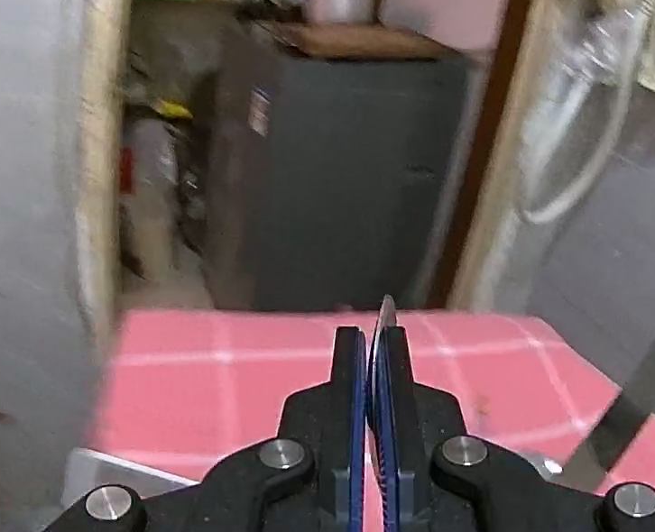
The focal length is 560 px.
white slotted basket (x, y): White slotted basket not visible
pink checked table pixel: [232, 384]
